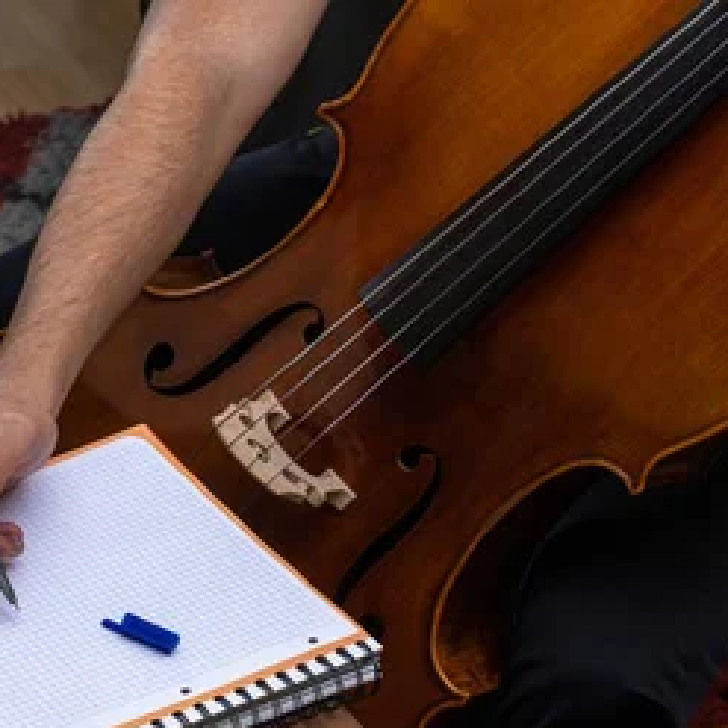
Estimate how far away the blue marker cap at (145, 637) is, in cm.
108.0
